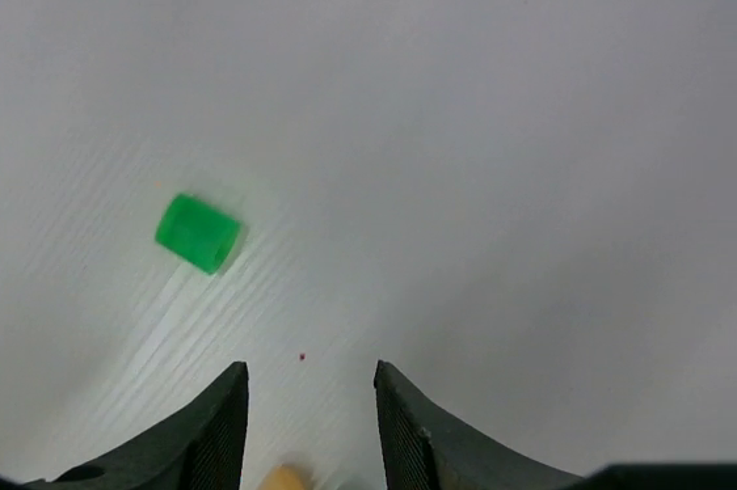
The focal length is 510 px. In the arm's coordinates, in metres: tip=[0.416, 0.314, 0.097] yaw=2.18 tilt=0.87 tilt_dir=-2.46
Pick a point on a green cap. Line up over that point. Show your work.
Green cap: pixel (198, 233)
Where the gripper would land: (327, 352)
Gap right in the image ≈ -0.055 m
Gap up in the image ≈ 0.053 m
Image right, in the arm's axes = (cos(yaw), sin(yaw)) = (cos(2.18), sin(2.18)) = (-0.572, 0.820)
Image up, in the arm's axes = (-sin(yaw), cos(yaw)) = (-0.820, -0.572)
Move = gap right * image right + gap up * image up = -0.055 * (-0.572, 0.820) + 0.053 * (-0.820, -0.572) = (-0.012, -0.075) m
Goal = tip + move = (0.416, 0.314) + (-0.012, -0.075) = (0.404, 0.239) m
Distance to move = sqrt((-0.012)^2 + (-0.075)^2) = 0.076 m
Already lined up (within 0.02 m)? 0.076 >= 0.02, so no
